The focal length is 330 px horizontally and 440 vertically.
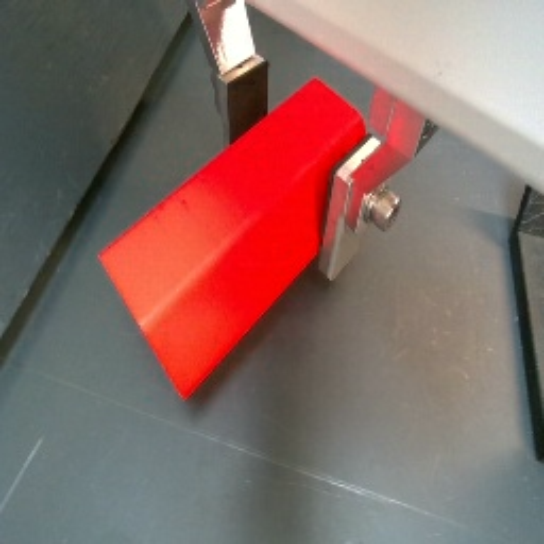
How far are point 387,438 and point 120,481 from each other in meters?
0.10

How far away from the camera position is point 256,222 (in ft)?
0.38

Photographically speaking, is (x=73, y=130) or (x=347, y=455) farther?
(x=73, y=130)

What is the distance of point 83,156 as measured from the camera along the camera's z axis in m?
0.16

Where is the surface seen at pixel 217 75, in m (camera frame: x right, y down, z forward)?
(-0.020, -0.063, 0.139)

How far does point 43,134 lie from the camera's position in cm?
15.1

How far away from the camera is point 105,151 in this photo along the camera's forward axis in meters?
0.17

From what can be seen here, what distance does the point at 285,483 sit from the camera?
0.12 m

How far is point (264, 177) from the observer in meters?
0.12

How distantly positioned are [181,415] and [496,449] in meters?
0.12

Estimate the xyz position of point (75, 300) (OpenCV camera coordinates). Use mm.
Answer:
(-85, 9, 148)

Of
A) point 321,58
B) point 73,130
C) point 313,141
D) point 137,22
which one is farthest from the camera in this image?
point 321,58

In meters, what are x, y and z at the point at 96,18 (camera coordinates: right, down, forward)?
(-0.091, -0.103, 0.177)

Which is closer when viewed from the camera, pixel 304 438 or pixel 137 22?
pixel 304 438

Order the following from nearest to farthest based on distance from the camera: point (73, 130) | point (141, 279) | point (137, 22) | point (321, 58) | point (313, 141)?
1. point (141, 279)
2. point (313, 141)
3. point (73, 130)
4. point (137, 22)
5. point (321, 58)

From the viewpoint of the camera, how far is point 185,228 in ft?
0.37

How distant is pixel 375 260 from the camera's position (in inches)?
6.17

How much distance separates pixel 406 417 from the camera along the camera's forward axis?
5.03 inches

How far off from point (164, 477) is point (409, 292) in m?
0.12

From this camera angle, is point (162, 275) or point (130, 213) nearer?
point (162, 275)

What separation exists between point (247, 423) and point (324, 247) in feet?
0.20

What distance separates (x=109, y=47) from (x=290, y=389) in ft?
0.55

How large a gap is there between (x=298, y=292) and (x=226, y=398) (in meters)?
0.05
